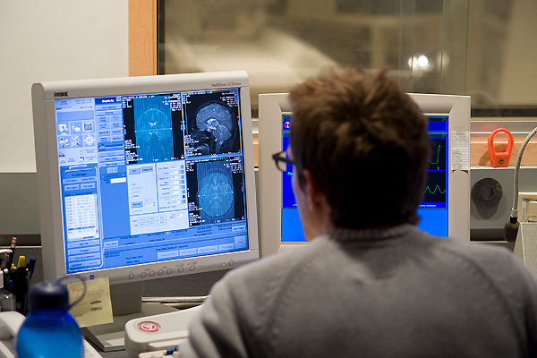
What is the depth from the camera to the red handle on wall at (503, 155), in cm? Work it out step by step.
Edges: (500, 127), (500, 167)
Actual size across the line of sight: about 8.1 cm
Apparent size = 167 - 127 = 40 px
Focal length: about 1310 px
Distance from the camera = focal length * actual size / apparent size = 1310 * 8.1 / 40 = 265.3 cm
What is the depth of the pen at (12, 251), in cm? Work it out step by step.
Edges: (15, 236), (8, 268)
Actual size across the line of sight: about 5.8 cm
Apparent size = sqrt((15 - 8)^2 + (268 - 236)^2) = 33 px
Distance from the camera = focal length * actual size / apparent size = 1310 * 5.8 / 33 = 230.2 cm
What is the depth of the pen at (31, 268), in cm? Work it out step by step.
Edges: (34, 258), (30, 279)
Actual size across the line of sight: about 3.9 cm
Apparent size = sqrt((34 - 30)^2 + (279 - 258)^2) = 21 px
Distance from the camera = focal length * actual size / apparent size = 1310 * 3.9 / 21 = 243.3 cm
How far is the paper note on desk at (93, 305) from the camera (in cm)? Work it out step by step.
Edges: (87, 279), (93, 325)
Actual size across the line of sight: about 7.9 cm
Apparent size = sqrt((93 - 87)^2 + (325 - 279)^2) = 46 px
Distance from the camera = focal length * actual size / apparent size = 1310 * 7.9 / 46 = 225.0 cm
